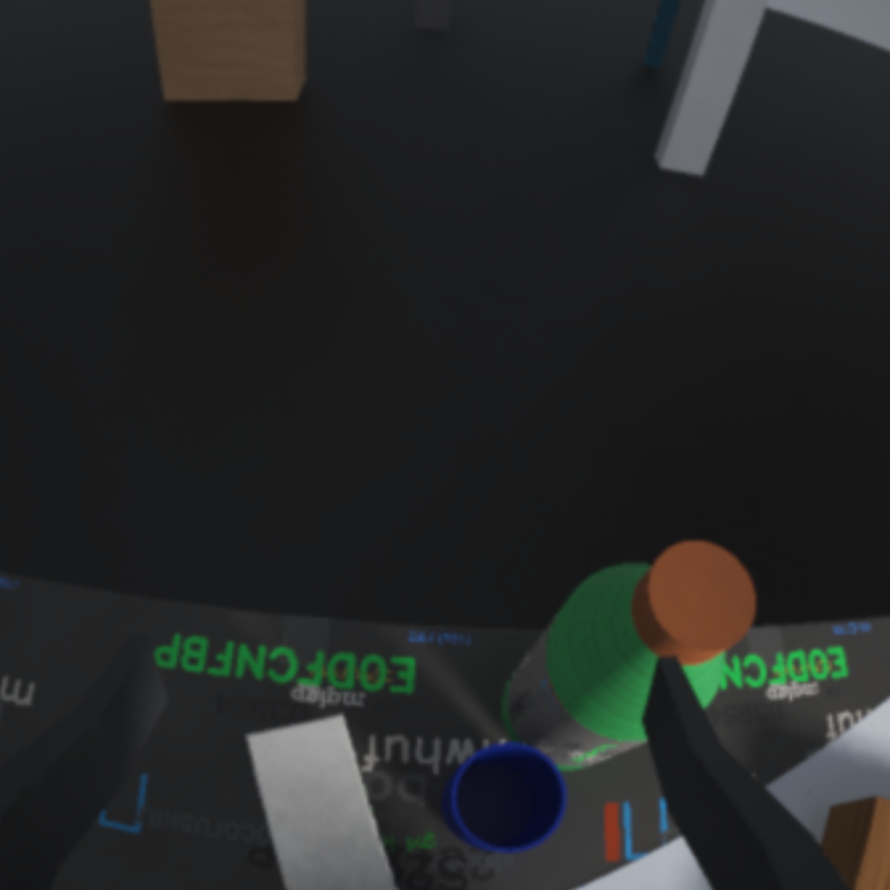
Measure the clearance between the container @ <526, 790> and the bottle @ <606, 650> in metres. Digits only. 0.006
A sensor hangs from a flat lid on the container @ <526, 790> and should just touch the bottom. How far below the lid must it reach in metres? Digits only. 0.049
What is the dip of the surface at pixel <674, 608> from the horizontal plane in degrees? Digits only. 0
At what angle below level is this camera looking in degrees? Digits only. 56
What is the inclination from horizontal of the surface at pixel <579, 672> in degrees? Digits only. 64
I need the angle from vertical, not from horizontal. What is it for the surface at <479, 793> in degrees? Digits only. 90
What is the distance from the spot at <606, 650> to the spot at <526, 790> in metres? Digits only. 0.117
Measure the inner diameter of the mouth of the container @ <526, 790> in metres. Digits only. 0.037
